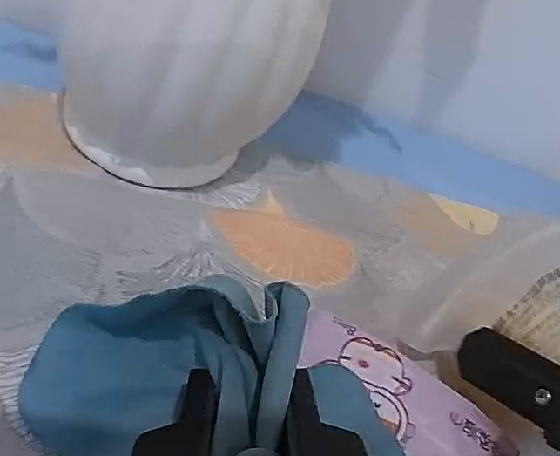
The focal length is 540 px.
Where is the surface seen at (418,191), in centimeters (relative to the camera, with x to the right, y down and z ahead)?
(7.3, -1.9, 27.6)

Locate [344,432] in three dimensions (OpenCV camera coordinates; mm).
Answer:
(12, 38, 94)

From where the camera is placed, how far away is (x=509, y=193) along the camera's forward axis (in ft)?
1.13

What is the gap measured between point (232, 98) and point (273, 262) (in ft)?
0.18

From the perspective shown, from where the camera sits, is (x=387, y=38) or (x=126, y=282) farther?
(x=387, y=38)

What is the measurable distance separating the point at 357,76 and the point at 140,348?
23.4 cm

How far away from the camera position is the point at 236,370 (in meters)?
0.11

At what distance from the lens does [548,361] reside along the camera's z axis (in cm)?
14.2

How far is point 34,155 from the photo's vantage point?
0.17 meters

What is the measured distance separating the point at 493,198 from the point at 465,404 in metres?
0.20

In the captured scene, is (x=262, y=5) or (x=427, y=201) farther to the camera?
(x=427, y=201)

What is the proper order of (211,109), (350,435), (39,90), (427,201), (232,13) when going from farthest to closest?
(427,201), (39,90), (211,109), (232,13), (350,435)

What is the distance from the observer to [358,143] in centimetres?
28.8

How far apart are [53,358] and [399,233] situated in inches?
6.36

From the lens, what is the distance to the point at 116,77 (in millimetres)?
151

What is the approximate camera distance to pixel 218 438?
0.317ft

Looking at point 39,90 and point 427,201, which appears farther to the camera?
point 427,201

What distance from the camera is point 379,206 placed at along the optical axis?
0.801ft

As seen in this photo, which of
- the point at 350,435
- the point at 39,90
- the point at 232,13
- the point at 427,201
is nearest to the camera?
the point at 350,435

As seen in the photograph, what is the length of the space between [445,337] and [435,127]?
20.5 cm

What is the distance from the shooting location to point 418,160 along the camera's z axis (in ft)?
1.00

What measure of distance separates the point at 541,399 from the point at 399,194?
146mm

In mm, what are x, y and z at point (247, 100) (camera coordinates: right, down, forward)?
(-10, -39, 163)
